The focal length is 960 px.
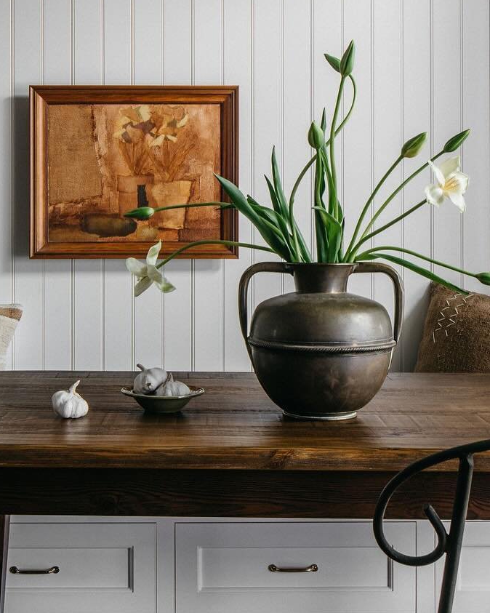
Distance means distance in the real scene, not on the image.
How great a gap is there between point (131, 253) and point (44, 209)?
0.31 m

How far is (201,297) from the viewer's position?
3117 mm

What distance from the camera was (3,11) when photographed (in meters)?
2.98

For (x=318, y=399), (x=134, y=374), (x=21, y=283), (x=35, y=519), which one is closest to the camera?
(x=318, y=399)

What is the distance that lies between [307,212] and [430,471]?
1.73m

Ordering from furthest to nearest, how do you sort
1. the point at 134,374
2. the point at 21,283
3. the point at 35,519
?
the point at 21,283 > the point at 35,519 > the point at 134,374

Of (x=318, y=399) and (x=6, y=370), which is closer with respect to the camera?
(x=318, y=399)

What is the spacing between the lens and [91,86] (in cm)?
300

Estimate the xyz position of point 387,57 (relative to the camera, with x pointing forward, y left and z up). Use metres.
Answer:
(3.10, -0.46, 0.81)

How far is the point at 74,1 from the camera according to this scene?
9.83ft

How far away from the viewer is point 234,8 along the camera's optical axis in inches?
120

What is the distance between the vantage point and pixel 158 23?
3.02m

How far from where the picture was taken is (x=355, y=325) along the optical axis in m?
1.69

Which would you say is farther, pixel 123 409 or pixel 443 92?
pixel 443 92

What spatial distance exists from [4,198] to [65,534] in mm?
1085

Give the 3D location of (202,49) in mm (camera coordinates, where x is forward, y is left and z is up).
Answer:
(3040, 136, 828)

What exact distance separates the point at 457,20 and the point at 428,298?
91 centimetres

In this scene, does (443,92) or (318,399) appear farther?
(443,92)

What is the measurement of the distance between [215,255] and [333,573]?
1.02m

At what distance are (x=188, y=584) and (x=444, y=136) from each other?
160cm

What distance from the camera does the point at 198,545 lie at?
2609 mm

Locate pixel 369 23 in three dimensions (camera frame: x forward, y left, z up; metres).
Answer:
(3.08, -0.40, 0.92)

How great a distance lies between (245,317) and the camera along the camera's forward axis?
176cm
